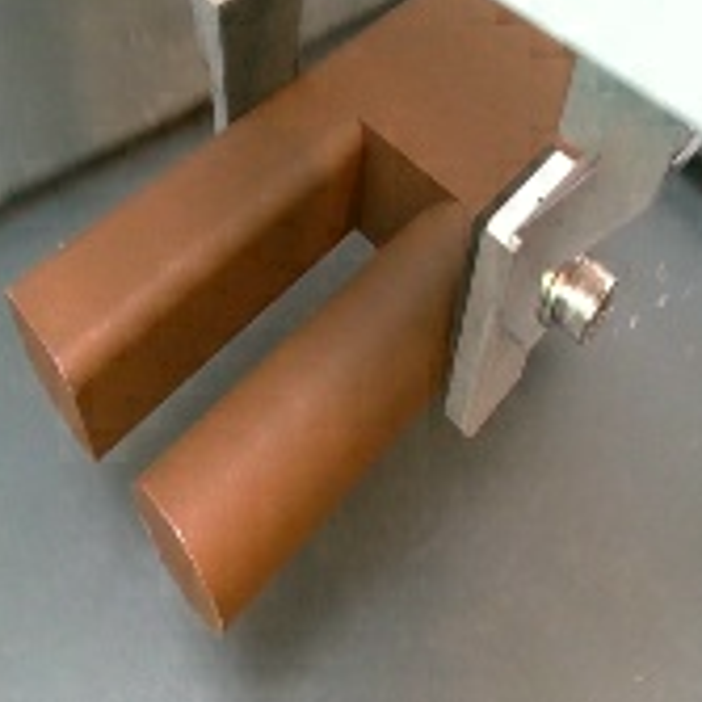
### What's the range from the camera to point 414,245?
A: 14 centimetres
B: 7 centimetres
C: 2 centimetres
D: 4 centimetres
A

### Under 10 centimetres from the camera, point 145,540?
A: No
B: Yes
A

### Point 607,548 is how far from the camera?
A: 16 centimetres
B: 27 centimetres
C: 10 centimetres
A

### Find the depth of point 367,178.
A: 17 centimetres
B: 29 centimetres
A

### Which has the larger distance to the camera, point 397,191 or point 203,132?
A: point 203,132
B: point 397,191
A

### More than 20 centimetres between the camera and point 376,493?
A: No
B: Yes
A

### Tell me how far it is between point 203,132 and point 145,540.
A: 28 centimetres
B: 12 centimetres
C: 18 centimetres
B

